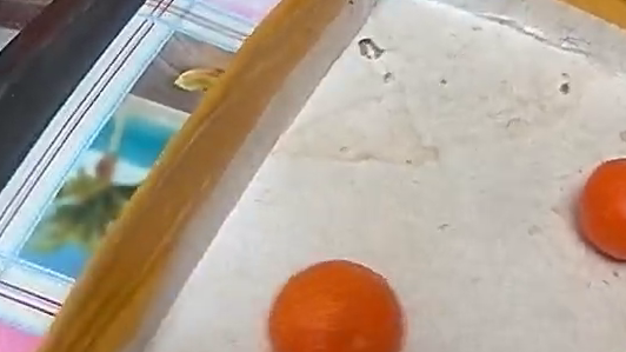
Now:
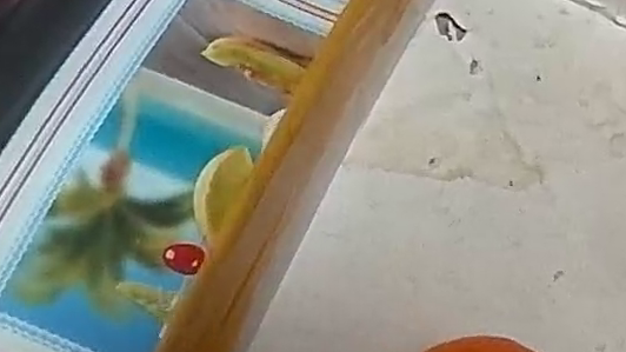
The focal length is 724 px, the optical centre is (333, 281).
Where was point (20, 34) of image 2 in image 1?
[41, 75]
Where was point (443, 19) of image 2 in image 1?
[364, 43]
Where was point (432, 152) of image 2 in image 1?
[344, 142]
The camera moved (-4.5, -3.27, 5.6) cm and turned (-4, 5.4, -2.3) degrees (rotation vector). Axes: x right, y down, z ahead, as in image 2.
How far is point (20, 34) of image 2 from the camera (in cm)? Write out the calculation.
In image 1: (41, 75)
Lens distortion: too large to triangulate
Depth by eye ≈ 18.7 cm
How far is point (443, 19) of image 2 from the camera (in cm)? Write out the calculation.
In image 1: (364, 43)
Lens distortion: too large to triangulate
Depth by eye ≈ 22.4 cm
